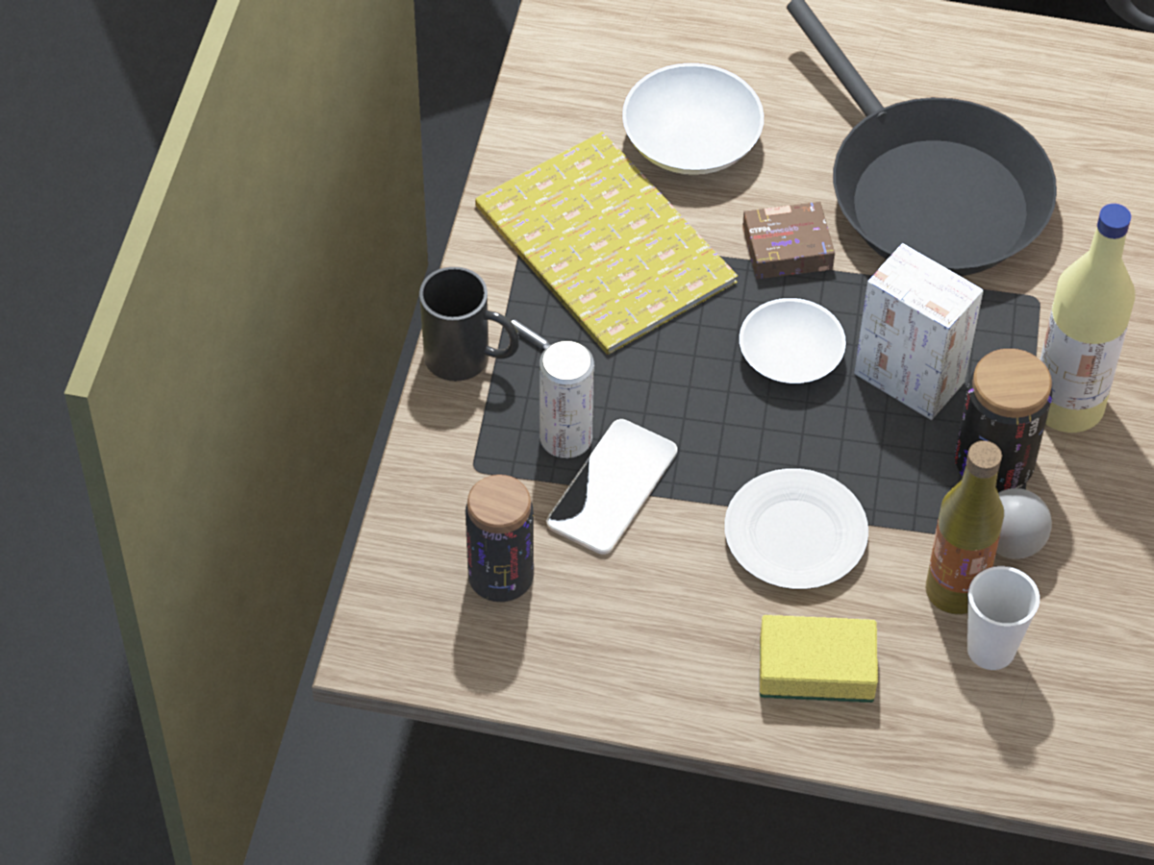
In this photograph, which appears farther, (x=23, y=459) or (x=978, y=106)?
(x=23, y=459)

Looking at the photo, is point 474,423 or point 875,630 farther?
point 474,423

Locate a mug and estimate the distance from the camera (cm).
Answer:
(460,325), 286.7 cm

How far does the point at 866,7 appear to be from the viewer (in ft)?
10.68

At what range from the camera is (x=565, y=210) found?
306.2 cm

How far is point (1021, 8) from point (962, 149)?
727 millimetres

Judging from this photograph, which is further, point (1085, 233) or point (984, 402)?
point (1085, 233)

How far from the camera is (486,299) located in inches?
113.13

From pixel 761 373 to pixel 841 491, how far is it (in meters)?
0.16

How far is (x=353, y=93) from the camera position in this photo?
321.7cm

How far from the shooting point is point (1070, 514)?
9.365 ft

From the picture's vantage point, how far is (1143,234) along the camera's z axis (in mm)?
3066

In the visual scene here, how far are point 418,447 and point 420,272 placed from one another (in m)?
0.97

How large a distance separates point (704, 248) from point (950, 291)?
32.2cm

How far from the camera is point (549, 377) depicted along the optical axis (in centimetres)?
278.4

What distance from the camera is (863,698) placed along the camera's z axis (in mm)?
2720

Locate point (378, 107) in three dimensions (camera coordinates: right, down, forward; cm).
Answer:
(-23.5, -38.5, 336.8)

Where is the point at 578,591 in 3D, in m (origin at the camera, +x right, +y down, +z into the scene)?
(0.001, 0.156, 2.797)
